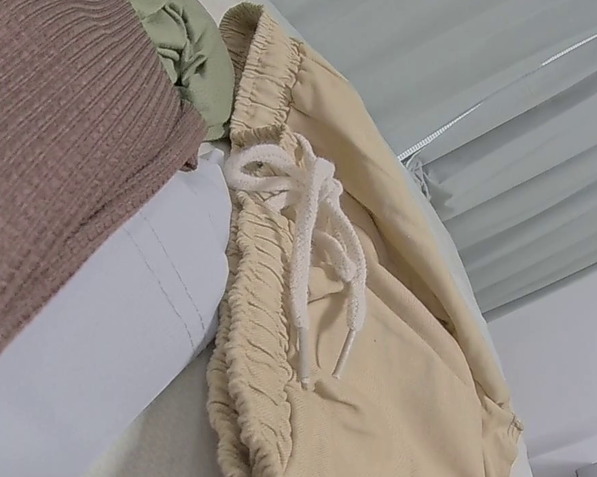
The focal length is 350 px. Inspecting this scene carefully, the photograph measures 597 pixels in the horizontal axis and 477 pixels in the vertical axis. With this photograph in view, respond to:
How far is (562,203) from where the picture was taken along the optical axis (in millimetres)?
1528

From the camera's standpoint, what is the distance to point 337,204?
0.562 ft

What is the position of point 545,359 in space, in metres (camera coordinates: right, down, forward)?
(1.520, 0.659, 1.837)

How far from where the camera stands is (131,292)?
7.3 centimetres

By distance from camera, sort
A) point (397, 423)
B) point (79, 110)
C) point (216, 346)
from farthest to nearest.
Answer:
point (397, 423) → point (216, 346) → point (79, 110)

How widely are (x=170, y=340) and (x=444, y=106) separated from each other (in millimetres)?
1371

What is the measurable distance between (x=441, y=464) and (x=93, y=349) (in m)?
0.23

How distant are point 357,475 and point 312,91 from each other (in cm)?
18.7

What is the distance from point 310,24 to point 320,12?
0.05 m

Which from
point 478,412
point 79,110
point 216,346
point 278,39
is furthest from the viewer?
point 478,412

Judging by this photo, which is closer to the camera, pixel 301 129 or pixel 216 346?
pixel 216 346

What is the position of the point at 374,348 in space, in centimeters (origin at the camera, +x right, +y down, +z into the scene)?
(4.1, 5.6, 17.8)

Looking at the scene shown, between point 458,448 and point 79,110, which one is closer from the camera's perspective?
point 79,110

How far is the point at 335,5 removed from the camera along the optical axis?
3.257 ft

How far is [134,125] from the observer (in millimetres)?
80

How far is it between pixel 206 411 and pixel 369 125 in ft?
0.58

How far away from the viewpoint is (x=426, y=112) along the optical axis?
4.091 ft

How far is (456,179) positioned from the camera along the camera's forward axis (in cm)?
142.1

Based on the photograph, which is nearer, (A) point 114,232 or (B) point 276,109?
(A) point 114,232

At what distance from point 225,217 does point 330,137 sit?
0.09 metres

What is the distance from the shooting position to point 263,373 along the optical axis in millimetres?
94

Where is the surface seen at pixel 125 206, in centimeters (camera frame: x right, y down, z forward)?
(-3.7, -0.8, 7.1)

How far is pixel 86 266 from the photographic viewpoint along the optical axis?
0.06 metres
